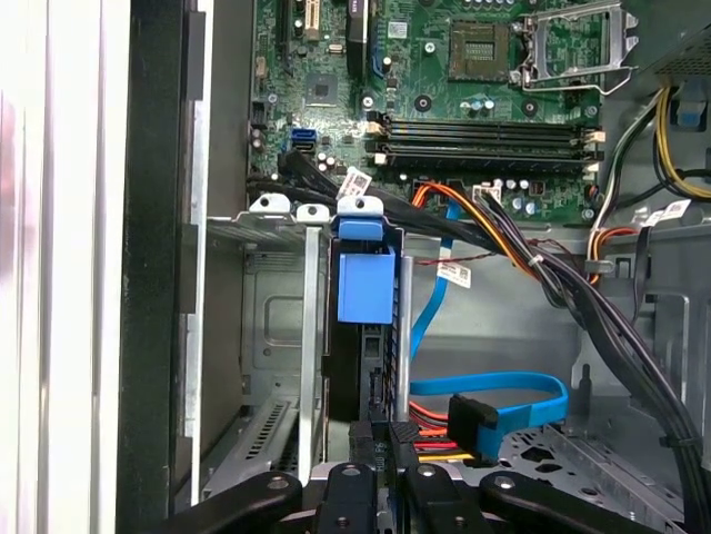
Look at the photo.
Which of these two is further from the camera: the drive cage located at (273, 324), the disk located at (359, 357)?

The drive cage.

For the log: distance between the drive cage located at (273, 324) and pixel (91, 387)? Use cm.

About 14.7 centimetres.

Pixel (393, 151): more than 50 centimetres from the lens or not?

No.

How much distance lies between pixel (344, 146) and the disk located at (359, 357), point to point? Use cm.

About 18.3 centimetres.

